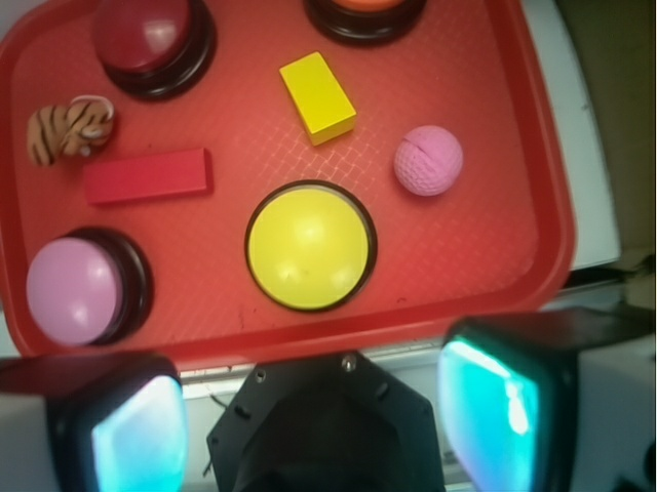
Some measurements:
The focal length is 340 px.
Input: Distance of the spot at pixel (359,30) from the lens? Use cm. Roughly is fine.
Output: 22 cm
Input: Distance of the spot at pixel (375,442) from the lens? Use cm. Roughly is fine.
Output: 18 cm
Input: Distance of the spot at pixel (216,297) from the lens? Use cm. Roughly is fine.
Output: 24 cm
Input: Distance of the spot at pixel (264,142) from the lens? Use cm. Roughly is fine.
Output: 24 cm
Input: Distance of the spot at pixel (273,295) from the lens? Use cm. Roughly is fine.
Output: 21 cm
Input: Distance of the spot at pixel (583,176) from the lens? Use cm. Roughly is fine.
Output: 23 cm
Input: How far away does the spot at pixel (276,47) sit from the point where this was shot? Use cm. Roughly is fine.
Output: 24 cm
